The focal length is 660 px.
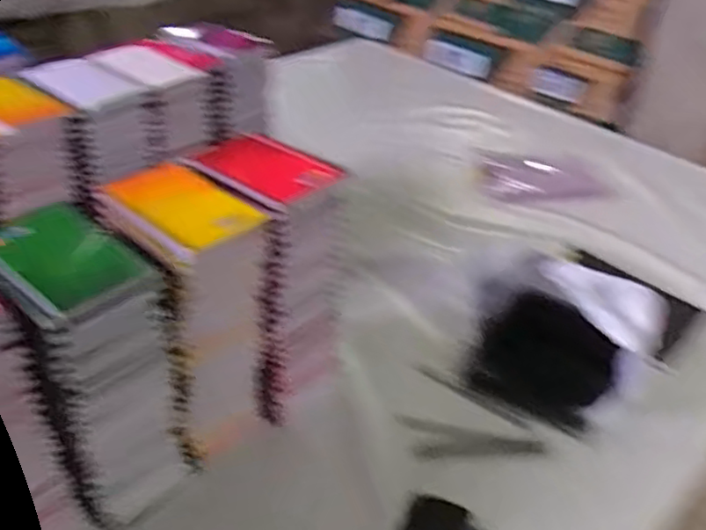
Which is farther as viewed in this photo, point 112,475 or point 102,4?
point 102,4

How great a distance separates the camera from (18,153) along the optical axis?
0.629m

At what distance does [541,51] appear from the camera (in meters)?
1.830

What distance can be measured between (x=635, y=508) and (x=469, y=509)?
6.89 inches

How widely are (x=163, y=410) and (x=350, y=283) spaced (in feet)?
1.170

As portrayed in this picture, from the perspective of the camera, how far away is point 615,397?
752 mm

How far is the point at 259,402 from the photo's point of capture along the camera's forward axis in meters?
0.687

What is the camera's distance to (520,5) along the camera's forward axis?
176.0 cm

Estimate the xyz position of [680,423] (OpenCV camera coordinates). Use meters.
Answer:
(0.360, 0.174, 0.731)

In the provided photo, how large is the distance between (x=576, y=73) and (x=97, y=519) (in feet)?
5.475

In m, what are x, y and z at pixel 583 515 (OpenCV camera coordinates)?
(0.228, 0.248, 0.659)

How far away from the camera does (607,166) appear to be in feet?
4.290

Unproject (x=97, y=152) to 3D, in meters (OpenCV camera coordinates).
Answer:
(-0.265, -0.117, 0.686)

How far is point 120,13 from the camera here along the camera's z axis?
1722 mm

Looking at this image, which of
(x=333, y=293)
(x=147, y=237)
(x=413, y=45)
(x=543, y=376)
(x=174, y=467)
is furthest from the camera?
(x=413, y=45)

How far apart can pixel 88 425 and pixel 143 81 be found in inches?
15.12

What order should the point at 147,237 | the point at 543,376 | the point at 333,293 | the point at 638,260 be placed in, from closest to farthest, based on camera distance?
the point at 147,237 → the point at 333,293 → the point at 543,376 → the point at 638,260

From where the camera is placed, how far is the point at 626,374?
0.759m

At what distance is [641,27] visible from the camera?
5.636ft

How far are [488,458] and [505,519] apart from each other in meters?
0.070

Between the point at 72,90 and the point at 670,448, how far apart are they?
744 mm

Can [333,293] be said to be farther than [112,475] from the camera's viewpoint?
Yes
